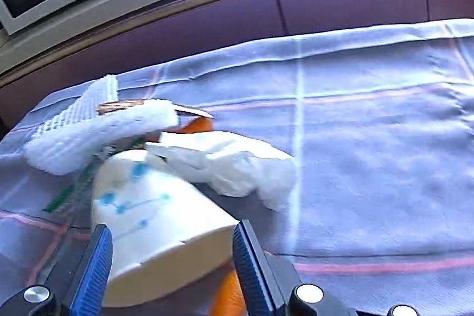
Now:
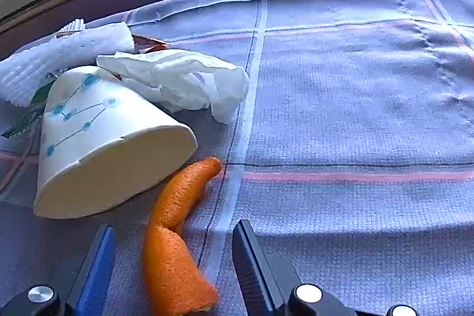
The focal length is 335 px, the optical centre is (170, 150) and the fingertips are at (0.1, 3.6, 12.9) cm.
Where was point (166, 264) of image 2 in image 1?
out of view
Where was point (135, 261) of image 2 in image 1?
out of view
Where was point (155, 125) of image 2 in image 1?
[212, 228]
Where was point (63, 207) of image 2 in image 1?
[121, 300]
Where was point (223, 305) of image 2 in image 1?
out of view
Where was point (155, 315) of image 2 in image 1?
out of view
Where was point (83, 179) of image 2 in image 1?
[144, 280]
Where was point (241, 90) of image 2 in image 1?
[290, 179]
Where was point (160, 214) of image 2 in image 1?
[221, 315]
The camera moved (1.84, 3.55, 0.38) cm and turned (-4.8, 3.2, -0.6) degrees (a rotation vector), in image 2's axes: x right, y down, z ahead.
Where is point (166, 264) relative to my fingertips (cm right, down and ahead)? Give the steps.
In image 1: out of view, so can't triangulate
Depth by eye: about 12.0 cm
Right of the camera: about -0.1 cm
Down from the camera: about 4.3 cm
Offset = (right, down, depth) - fingertips = (-0.1, 4.3, 12.0) - (0.1, 3.6, 12.9) = (-0.2, 0.7, -0.9) cm
Between the fingers? yes
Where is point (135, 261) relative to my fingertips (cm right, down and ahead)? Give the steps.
In image 1: out of view, so can't triangulate
Depth by eye: about 14.7 cm
Right of the camera: about -1.6 cm
Down from the camera: about 5.1 cm
Offset = (right, down, depth) - fingertips = (-1.6, 5.1, 14.7) - (0.1, 3.6, 12.9) = (-1.7, 1.5, 1.8) cm
Between the fingers? no
